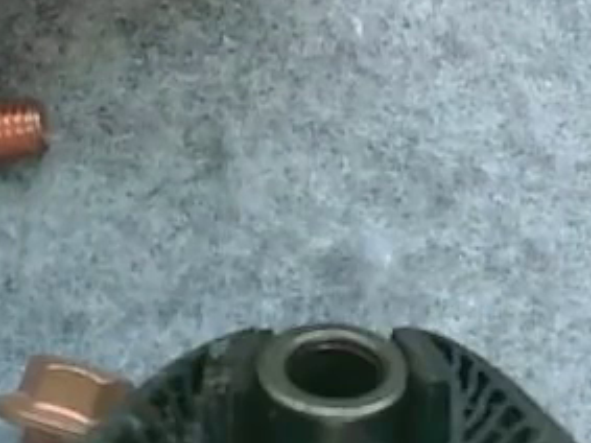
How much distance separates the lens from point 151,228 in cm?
16.1

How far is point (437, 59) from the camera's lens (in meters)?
0.164

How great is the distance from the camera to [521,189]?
0.514 feet

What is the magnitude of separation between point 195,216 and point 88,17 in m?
0.042

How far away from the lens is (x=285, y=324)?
0.154m

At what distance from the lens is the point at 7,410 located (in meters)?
0.143

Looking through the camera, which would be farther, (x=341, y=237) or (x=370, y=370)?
(x=341, y=237)

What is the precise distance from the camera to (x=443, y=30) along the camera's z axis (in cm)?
16.6

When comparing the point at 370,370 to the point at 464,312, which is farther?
the point at 464,312

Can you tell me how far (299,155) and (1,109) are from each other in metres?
0.047

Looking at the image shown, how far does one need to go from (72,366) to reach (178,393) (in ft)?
0.123

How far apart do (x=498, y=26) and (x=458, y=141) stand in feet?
0.077

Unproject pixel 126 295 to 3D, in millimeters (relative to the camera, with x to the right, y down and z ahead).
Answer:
(-27, 12, 158)

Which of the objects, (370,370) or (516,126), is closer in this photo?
(370,370)

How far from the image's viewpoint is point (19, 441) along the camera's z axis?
0.152 meters

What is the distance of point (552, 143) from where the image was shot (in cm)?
15.8

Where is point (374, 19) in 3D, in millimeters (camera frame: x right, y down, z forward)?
(14, -36, 168)

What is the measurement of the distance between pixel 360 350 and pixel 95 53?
81 millimetres

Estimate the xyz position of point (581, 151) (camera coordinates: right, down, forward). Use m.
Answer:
(0.049, -0.012, 0.157)

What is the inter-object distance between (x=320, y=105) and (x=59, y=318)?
0.179 ft

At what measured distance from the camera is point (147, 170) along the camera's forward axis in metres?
0.163
